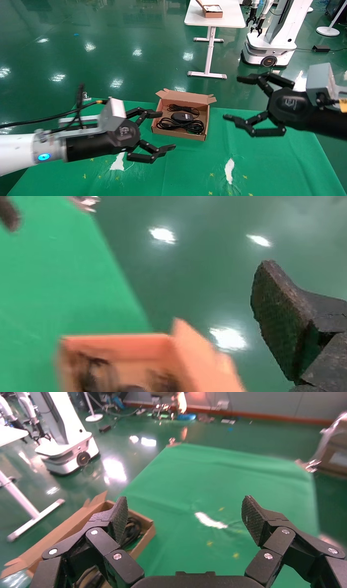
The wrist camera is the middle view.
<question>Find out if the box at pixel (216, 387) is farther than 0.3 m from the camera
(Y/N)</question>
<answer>Y</answer>
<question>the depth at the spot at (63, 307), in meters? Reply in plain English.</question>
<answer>From the viewpoint of this photo, the spot at (63, 307) is 0.686 m away.</answer>
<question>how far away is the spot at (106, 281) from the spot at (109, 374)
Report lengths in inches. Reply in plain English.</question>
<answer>The real-world distance between the spot at (109, 374) and the spot at (106, 281) is approximately 8.4 in.</answer>
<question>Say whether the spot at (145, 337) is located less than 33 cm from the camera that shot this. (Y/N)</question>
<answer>N</answer>
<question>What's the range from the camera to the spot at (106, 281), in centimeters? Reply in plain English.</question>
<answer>The distance between the lens and the spot at (106, 281) is 78.3 cm.</answer>
